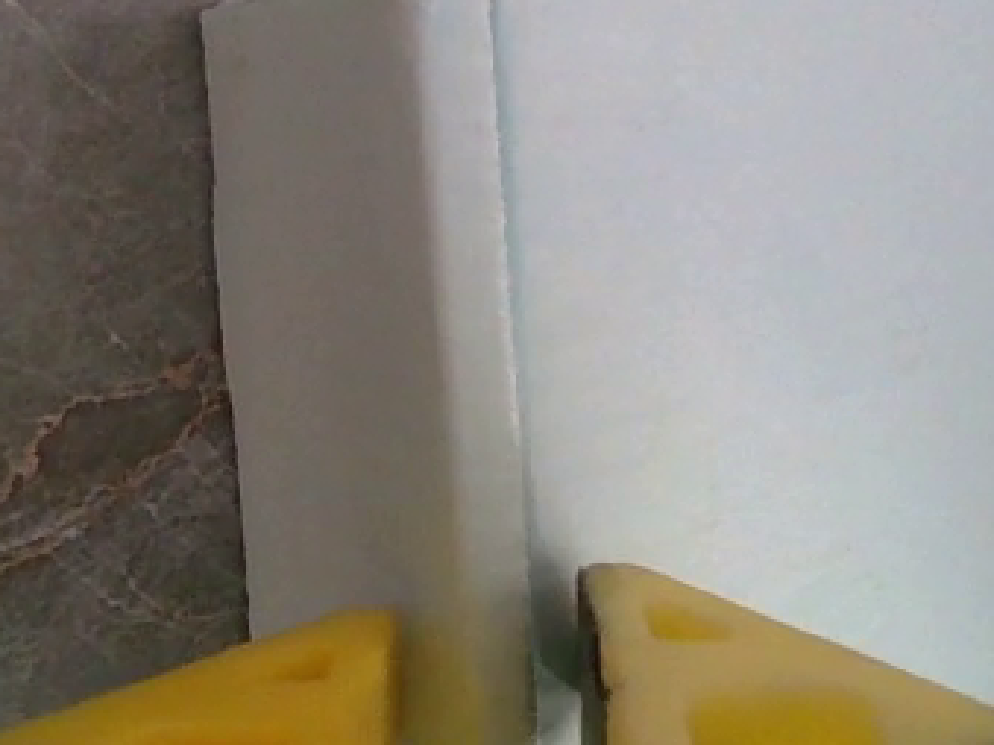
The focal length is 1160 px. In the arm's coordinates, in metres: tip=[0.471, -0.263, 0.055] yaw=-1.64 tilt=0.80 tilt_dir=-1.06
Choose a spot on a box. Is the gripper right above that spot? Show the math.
Box: at (866, 376)
Spot straight below the gripper: (484, 629)
Error right in the picture: about 0.047 m
Error up in the picture: about 0.015 m
Picture right, in the arm's axes = (cos(yaw), sin(yaw)) = (cos(-1.64), sin(-1.64)) = (-0.069, -0.998)
Picture up, in the arm's axes = (-sin(yaw), cos(yaw)) = (0.998, -0.069)
Move = error right * picture right + error up * picture up = 0.047 * (-0.069, -0.998) + 0.015 * (0.998, -0.069) = (0.012, -0.048) m
Target = tip + move = (0.471, -0.263) + (0.012, -0.048) = (0.483, -0.311) m
Distance to move = sqrt(0.012^2 + (-0.048)^2) = 0.049 m
Lined up (within 0.02 m)? 0.049 >= 0.02, so no
